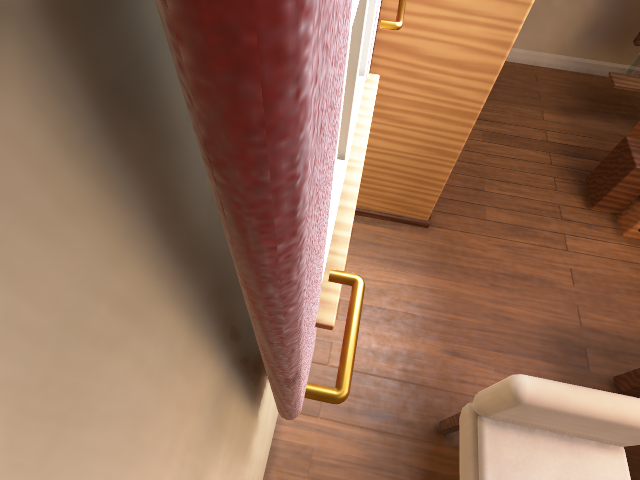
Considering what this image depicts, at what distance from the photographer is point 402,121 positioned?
1902 mm

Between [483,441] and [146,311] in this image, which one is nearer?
[146,311]

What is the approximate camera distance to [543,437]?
1452mm

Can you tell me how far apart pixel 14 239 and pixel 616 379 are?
2.639m

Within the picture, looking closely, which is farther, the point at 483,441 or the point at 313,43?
the point at 483,441

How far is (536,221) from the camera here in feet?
8.601

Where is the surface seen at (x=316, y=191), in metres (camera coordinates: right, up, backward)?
(-0.003, 0.043, -0.342)

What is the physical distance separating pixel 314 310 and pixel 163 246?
418mm

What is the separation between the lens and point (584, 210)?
2.693m

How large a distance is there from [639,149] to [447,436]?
2085 millimetres

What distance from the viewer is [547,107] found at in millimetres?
3287

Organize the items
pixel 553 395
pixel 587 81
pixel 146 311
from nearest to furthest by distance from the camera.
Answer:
pixel 146 311, pixel 553 395, pixel 587 81

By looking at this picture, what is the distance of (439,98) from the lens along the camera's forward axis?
5.768 feet

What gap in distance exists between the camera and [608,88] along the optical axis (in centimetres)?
347.2

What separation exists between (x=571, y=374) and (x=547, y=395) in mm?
1090

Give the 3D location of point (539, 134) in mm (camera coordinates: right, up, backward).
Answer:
(1771, 851, -3097)

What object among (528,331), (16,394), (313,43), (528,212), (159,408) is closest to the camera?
(313,43)

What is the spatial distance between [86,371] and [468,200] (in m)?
2.726

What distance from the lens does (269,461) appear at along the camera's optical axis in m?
1.793

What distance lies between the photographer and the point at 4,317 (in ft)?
0.663

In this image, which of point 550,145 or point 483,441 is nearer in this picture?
point 483,441

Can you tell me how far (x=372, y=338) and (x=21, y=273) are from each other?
2.045 metres

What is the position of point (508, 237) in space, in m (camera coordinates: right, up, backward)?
(1.247, 0.017, -2.539)
